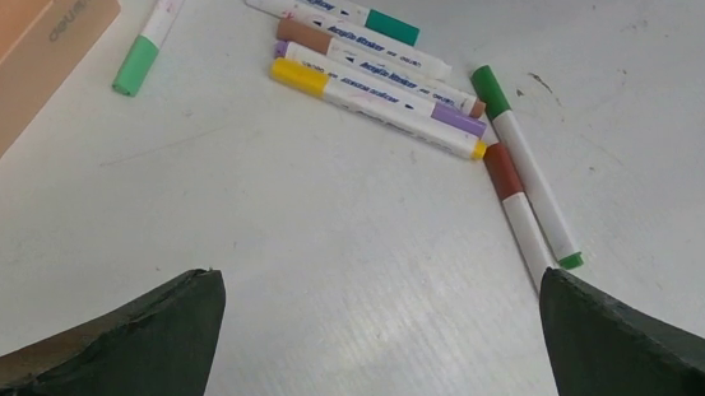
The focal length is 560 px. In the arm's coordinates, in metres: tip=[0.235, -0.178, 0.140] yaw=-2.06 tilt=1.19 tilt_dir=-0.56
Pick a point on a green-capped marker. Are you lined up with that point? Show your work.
Green-capped marker: at (487, 88)
Where the gripper would land if lowered vertically: (335, 329)
Gap right in the image: about 0.080 m
Gap up in the image: about 0.134 m
Image right, in the arm's axes = (cos(yaw), sin(yaw)) = (cos(-2.06), sin(-2.06)) = (-0.470, -0.883)
Image up, in the arm's axes = (-sin(yaw), cos(yaw)) = (0.883, -0.470)
Move = gap right * image right + gap up * image up = 0.080 * (-0.470, -0.883) + 0.134 * (0.883, -0.470) = (0.081, -0.134) m
Target = tip + move = (0.235, -0.178) + (0.081, -0.134) = (0.316, -0.312) m
Length of the move = sqrt(0.081^2 + (-0.134)^2) = 0.157 m
Lined up (within 0.02 m)? 0.157 >= 0.02, so no
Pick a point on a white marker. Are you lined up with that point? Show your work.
White marker: at (270, 1)
Where the gripper would land if lowered vertically: (335, 329)
Gap right in the image: about -0.043 m
Gap up in the image: about 0.177 m
Image right, in the arm's axes = (cos(yaw), sin(yaw)) = (cos(-2.06), sin(-2.06)) = (-0.470, -0.883)
Image up, in the arm's axes = (-sin(yaw), cos(yaw)) = (0.883, -0.470)
Move = gap right * image right + gap up * image up = -0.043 * (-0.470, -0.883) + 0.177 * (0.883, -0.470) = (0.177, -0.045) m
Target = tip + move = (0.235, -0.178) + (0.177, -0.045) = (0.412, -0.223) m
Length of the move = sqrt(0.177^2 + (-0.045)^2) = 0.183 m
Lined up (within 0.02 m)? 0.183 >= 0.02, so no
